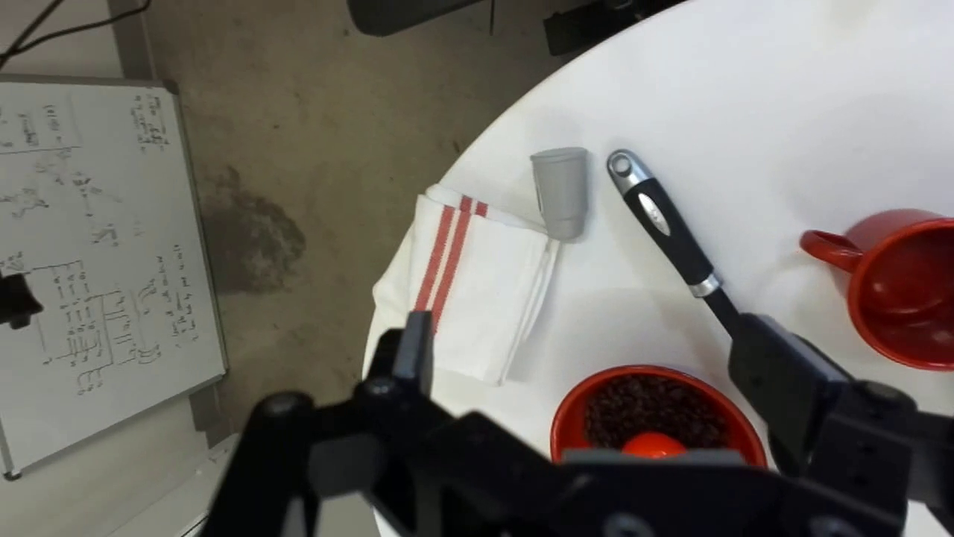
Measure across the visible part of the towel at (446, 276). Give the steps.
Real size ≈ 14.4 cm
Opposite edges: (398, 253), (534, 319)
Size in the image = √((534 − 398)² + (319 − 253)²) = 151 px
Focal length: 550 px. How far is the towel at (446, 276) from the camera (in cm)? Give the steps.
Distance from the camera = focal length × real size / size in the image = 550 × 14.4 / 151 = 52.5 cm
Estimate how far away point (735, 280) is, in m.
0.435
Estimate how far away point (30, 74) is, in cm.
148.0
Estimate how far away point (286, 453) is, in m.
0.094
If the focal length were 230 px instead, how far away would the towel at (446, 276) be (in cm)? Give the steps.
Distance from the camera = focal length × real size / size in the image = 230 × 14.4 / 151 = 21.9 cm
